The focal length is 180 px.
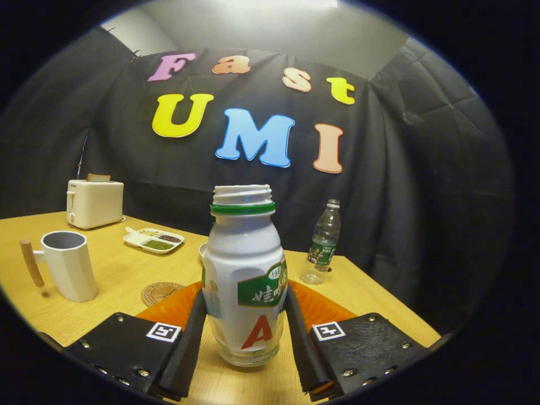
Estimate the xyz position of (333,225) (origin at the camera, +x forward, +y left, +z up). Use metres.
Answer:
(0.382, -0.138, -0.055)

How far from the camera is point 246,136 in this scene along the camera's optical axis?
753 millimetres

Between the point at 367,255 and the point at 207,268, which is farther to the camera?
the point at 367,255

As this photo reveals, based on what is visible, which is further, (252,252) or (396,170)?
(396,170)

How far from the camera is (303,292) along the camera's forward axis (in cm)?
11.3

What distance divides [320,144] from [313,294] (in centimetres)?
80.6

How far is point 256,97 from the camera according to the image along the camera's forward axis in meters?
0.748

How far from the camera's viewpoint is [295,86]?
765 millimetres

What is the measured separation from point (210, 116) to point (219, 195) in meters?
0.813

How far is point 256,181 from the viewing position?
0.768 m

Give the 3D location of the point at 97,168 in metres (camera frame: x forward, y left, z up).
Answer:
(0.679, 0.953, 0.240)

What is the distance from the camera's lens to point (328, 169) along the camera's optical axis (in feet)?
2.629

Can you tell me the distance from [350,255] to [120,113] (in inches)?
59.76

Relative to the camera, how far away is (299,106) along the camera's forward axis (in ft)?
2.534

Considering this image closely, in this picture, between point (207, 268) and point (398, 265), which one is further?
point (398, 265)

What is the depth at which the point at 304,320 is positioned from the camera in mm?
79

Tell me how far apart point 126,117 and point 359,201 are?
1318mm

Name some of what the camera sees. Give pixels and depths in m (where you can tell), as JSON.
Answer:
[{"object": "divided white tray", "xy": [154, 239], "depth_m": 0.420}, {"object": "orange mat", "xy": [176, 306], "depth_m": 0.084}, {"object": "clear plastic water bottle", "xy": [323, 244]}, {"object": "white toaster", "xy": [95, 202], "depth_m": 0.390}, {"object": "white faceted cup", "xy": [70, 270]}, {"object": "round brown coaster", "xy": [160, 292], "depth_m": 0.210}]
